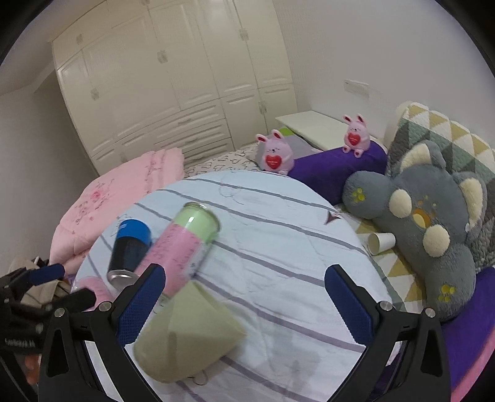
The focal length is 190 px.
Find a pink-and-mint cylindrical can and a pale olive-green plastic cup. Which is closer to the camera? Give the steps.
Pink-and-mint cylindrical can: at (186, 247), depth ≈ 22.2 cm
Pale olive-green plastic cup: at (188, 336), depth ≈ 12.5 cm
Depths: 12.5 < 22.2
Closer: pale olive-green plastic cup
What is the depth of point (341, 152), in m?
0.642
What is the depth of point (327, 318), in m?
0.161
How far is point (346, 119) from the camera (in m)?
0.611
